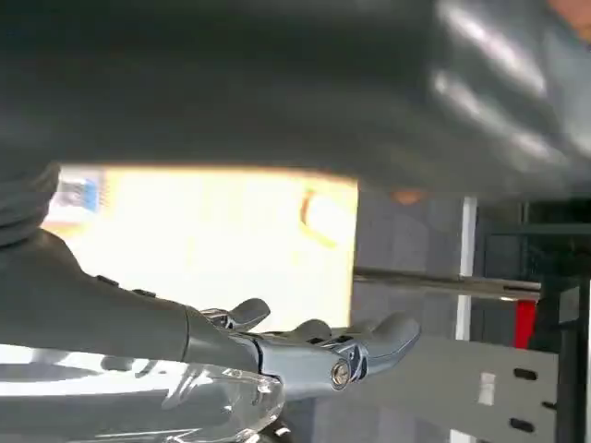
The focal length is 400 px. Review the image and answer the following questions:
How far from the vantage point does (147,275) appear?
350 millimetres

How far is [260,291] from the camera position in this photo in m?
0.463

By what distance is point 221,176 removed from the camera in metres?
0.418

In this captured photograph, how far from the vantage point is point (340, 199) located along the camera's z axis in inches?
23.57
